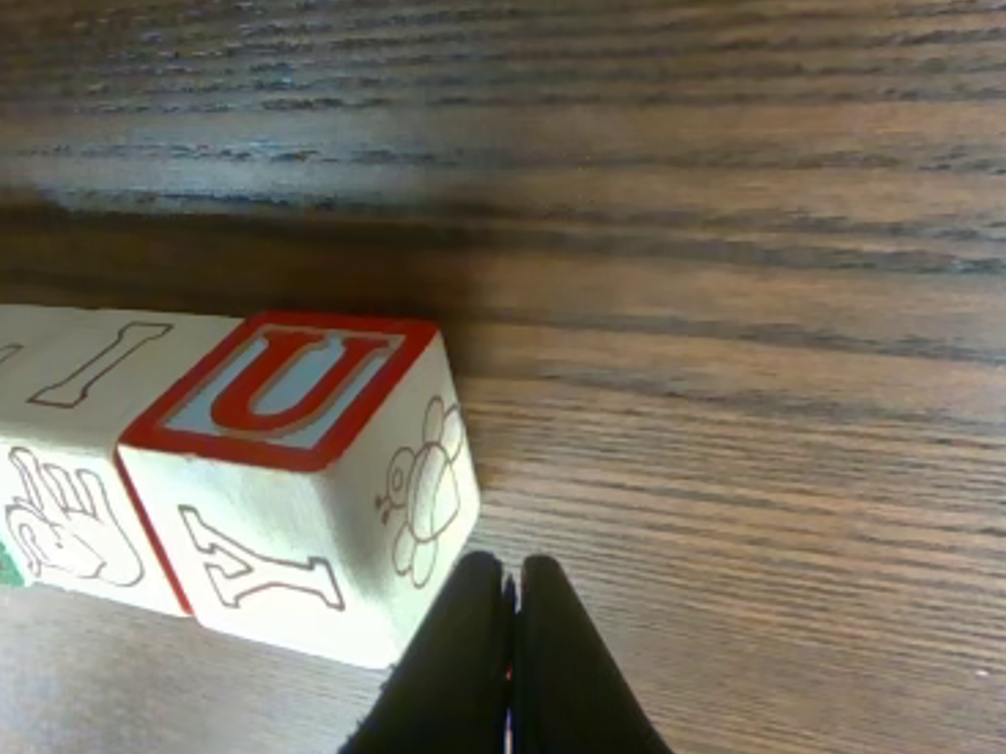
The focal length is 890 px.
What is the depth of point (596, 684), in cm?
6.5
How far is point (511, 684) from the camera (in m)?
0.076
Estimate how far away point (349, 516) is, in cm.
9.4
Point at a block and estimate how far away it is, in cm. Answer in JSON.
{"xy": [297, 453], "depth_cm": 9.4}
